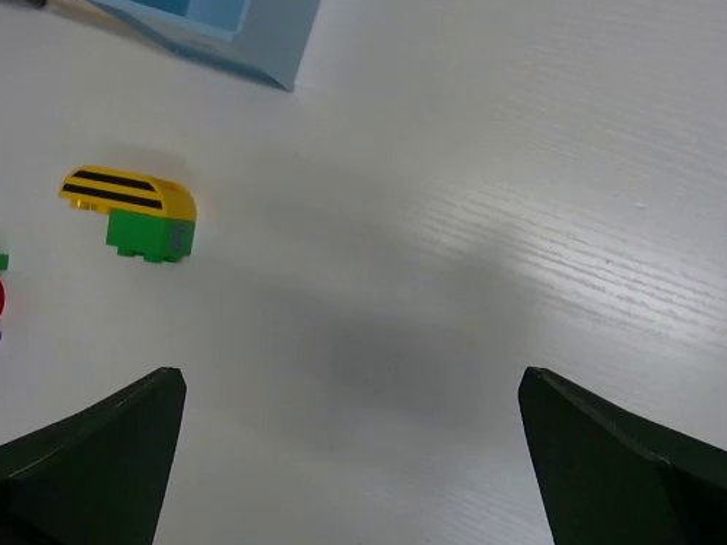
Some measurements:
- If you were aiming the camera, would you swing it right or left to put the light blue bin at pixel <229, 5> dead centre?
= left
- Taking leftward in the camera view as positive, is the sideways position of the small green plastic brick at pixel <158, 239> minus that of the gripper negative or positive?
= positive
